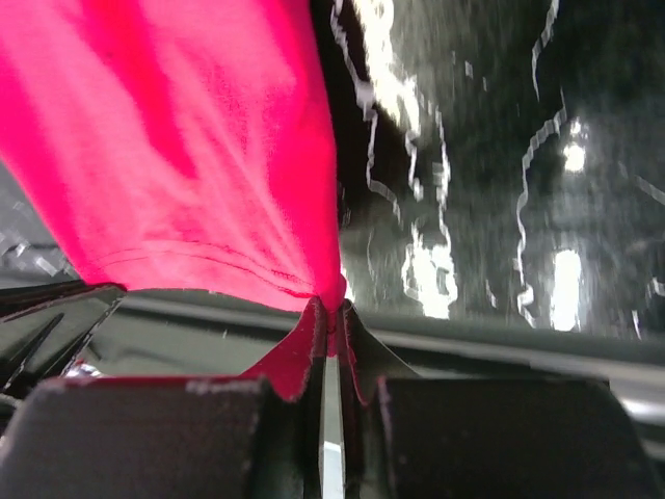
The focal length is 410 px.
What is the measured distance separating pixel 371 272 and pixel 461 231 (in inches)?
1.94

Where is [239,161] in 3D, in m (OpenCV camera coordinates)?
(-0.039, -0.037, 0.161)

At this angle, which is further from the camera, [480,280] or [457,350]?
[457,350]

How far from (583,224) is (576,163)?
2.2cm

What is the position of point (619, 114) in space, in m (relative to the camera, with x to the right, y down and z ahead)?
(0.076, -0.037, 0.108)

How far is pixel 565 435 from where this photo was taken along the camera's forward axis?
3.1cm

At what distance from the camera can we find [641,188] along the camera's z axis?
0.384 feet

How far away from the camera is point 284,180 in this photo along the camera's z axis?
14.7 centimetres

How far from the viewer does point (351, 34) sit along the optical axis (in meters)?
0.123

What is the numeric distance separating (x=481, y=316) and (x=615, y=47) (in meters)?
0.109

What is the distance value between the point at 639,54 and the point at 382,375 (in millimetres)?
99

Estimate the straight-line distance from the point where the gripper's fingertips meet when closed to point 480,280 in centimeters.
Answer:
6.2

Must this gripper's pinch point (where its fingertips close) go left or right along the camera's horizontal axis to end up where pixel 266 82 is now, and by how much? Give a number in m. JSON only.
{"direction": "left", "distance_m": 0.022}

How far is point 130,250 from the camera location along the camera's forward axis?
0.233m

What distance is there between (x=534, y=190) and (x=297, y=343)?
9.0 centimetres

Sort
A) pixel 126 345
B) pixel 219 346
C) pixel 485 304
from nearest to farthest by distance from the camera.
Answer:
pixel 485 304 → pixel 219 346 → pixel 126 345

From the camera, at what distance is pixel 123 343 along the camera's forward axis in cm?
38.4

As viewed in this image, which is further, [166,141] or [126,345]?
[126,345]

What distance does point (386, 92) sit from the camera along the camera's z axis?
0.130 metres

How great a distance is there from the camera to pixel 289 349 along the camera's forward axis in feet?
0.314

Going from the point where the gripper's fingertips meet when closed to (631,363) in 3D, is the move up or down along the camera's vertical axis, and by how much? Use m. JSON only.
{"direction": "down", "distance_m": 0.024}

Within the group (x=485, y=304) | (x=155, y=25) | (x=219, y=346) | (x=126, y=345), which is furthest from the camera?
(x=126, y=345)

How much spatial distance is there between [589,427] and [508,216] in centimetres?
11.9

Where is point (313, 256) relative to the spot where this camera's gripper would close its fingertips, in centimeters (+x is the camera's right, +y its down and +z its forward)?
(-0.7, -1.9, 0.2)

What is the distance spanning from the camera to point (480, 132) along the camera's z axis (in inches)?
4.95

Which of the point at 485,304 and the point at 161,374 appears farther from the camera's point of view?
the point at 161,374

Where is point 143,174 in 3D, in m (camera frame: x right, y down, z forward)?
(-0.092, -0.038, 0.193)
